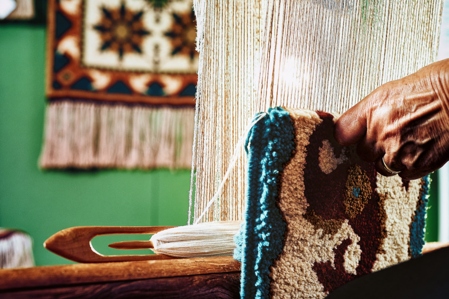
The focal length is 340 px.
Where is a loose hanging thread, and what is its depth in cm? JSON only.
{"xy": [230, 165], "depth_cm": 38.0}
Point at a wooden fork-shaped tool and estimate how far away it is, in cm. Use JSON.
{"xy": [87, 254], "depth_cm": 34.2}
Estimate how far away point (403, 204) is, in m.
0.456
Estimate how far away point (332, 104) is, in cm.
46.3
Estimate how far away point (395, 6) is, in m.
0.501
